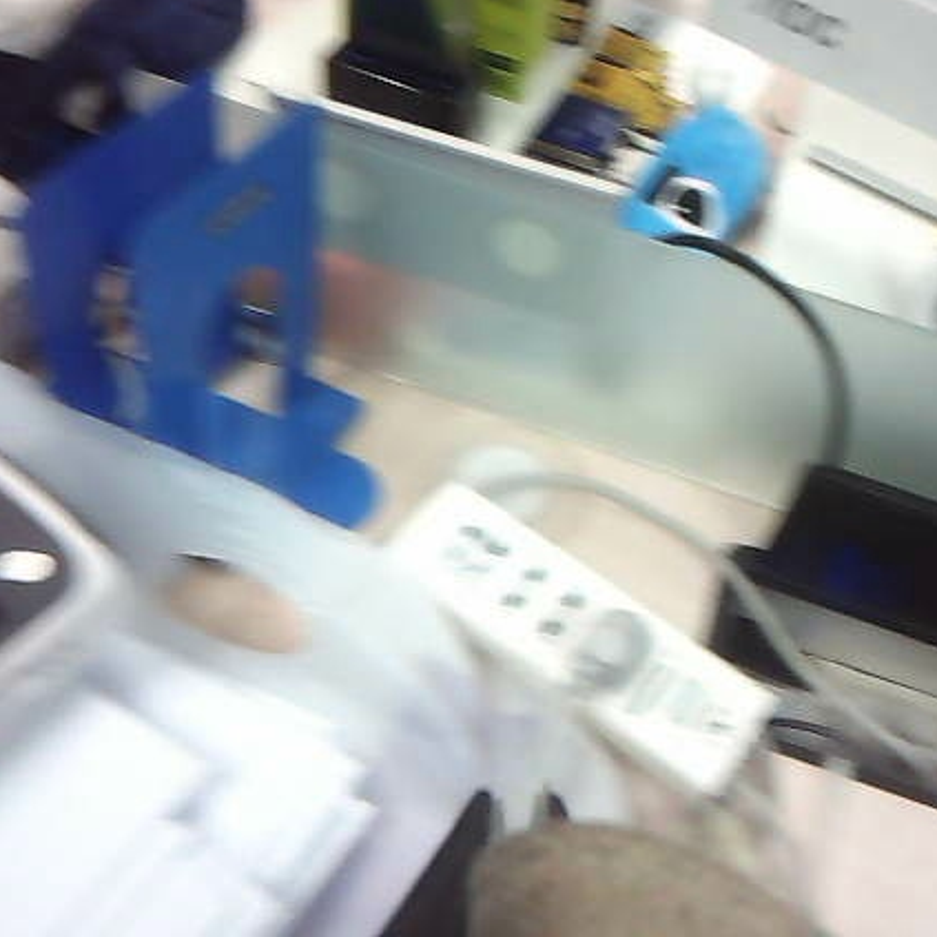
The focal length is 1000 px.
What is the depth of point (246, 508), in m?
0.465
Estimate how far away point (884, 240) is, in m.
0.735
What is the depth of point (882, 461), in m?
0.556
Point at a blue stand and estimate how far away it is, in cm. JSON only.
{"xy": [120, 196], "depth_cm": 44.3}
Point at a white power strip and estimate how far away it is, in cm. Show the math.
Position in the image: (687, 714)
Endpoints: (405, 522), (746, 753)
Span in the image = sqrt((746 - 405)**2 + (753 - 522)**2) = 412 px
Actual span ~ 20.2 cm
Depth = focal length * actual span / span in the image = 1000 * 20.2 / 412 = 49.0 cm
